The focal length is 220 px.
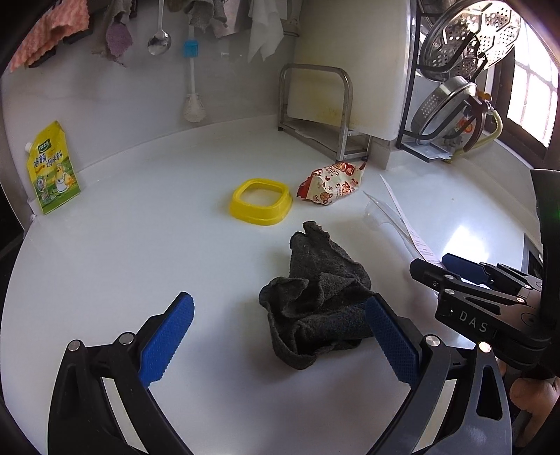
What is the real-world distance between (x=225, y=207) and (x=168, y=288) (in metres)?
0.125

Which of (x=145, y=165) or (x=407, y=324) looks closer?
(x=407, y=324)

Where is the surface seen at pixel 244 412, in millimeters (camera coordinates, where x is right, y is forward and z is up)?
(-24, 107, -121)

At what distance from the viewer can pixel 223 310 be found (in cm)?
16.5

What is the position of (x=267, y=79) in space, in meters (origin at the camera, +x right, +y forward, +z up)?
(-0.029, 0.391, 0.347)

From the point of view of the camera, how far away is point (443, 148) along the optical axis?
0.398m

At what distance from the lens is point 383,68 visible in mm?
209

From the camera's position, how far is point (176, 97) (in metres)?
0.331

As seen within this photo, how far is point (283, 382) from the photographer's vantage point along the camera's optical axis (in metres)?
0.125

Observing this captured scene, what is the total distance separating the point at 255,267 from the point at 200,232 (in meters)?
0.079

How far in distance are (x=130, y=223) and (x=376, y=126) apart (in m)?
0.370

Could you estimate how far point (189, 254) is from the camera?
0.675ft

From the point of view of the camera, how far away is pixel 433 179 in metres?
0.358

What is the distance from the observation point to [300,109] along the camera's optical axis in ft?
1.290

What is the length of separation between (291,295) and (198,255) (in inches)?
4.28

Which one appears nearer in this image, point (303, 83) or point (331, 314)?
point (331, 314)

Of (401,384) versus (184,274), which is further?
(184,274)

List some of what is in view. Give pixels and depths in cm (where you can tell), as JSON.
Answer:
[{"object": "red snack wrapper", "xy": [330, 183], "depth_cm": 26.5}, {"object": "crumpled dark grey cloth", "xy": [318, 301], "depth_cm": 14.4}, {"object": "yellow ring", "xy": [261, 206]}]
